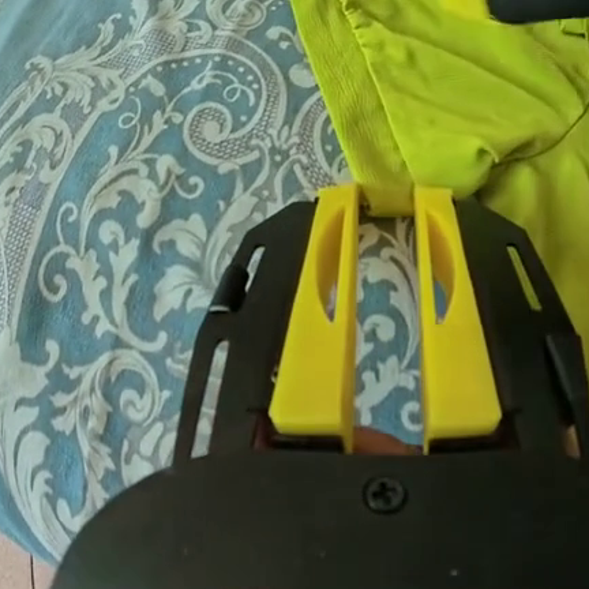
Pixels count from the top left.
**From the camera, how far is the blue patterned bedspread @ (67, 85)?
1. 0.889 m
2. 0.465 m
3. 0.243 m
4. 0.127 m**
3

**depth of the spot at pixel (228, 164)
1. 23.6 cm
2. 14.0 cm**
1

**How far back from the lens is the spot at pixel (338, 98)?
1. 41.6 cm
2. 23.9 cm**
2

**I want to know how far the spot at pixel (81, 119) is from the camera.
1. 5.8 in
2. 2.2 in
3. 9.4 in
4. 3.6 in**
3

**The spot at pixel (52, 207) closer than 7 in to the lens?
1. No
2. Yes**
1

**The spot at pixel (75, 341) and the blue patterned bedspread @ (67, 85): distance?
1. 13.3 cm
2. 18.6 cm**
2

